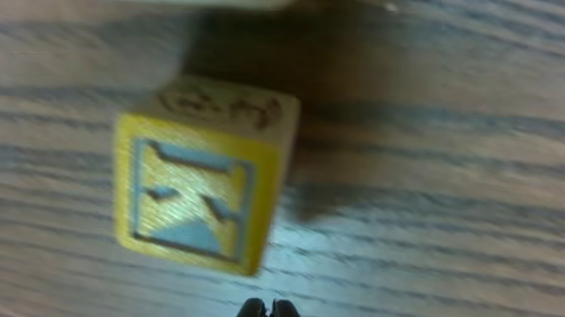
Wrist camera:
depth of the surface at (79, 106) 4.3 inches.
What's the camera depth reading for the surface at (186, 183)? 3.1 inches.
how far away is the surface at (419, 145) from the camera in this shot 4.0 inches.
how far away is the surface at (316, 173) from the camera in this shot 4.3 inches.
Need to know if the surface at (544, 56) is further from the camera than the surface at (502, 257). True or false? False.
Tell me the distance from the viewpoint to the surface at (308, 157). 4.2 inches.
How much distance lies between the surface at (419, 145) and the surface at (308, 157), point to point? 1.0 inches.
